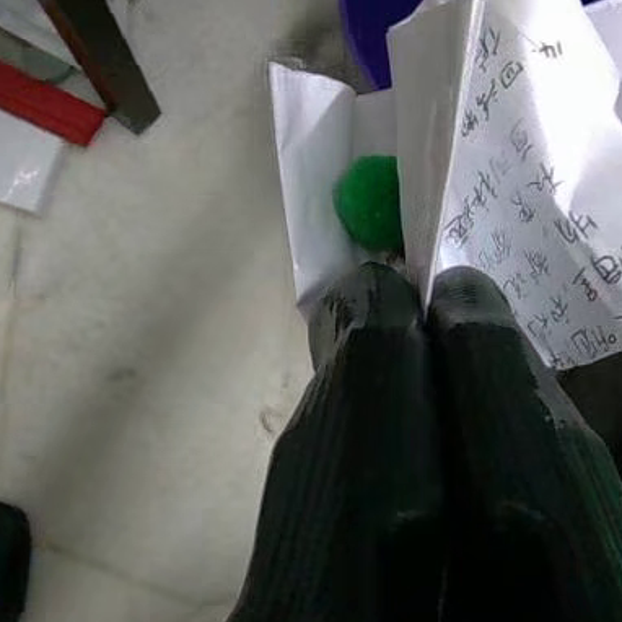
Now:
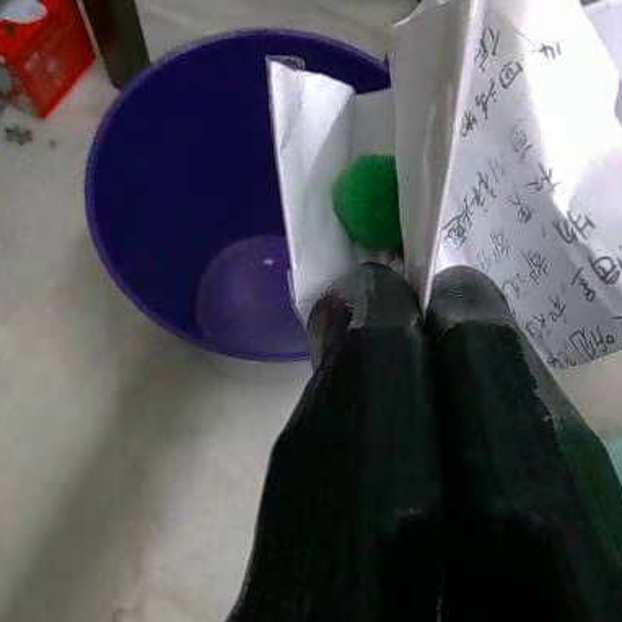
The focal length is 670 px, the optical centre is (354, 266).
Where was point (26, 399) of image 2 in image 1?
[201, 209]
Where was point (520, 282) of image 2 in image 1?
moved
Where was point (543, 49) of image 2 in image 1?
moved
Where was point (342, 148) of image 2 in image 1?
moved
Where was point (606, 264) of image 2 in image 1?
moved
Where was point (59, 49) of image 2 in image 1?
out of view
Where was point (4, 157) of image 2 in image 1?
out of view
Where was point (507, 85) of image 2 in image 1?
moved
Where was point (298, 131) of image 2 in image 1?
moved
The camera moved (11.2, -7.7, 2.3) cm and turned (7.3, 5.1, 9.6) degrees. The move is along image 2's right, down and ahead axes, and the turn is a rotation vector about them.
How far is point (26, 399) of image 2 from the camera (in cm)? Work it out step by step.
Match in image 1: (201, 209)
Lens distortion: small
Corrected for the turn = (201, 209) rotated by (-7.3, -5.1, -9.6) degrees = (137, 326)
Parallax in x = 137 − 26 = 111 px
Pixels from centre = 137 − 354 = -217 px
Depth = (focal length × move right − pixels from centre × move ahead) ÷ parallax = (670 × 11.2 − (-217) × 2.3) ÷ 111 = (7504 − (-499.1)) ÷ 111 = 8003.1 ÷ 111 = 72.1 cm
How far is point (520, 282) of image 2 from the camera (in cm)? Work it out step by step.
Match in image 1: it moved, so can't triangulate
Depth ≈ 11.9 cm
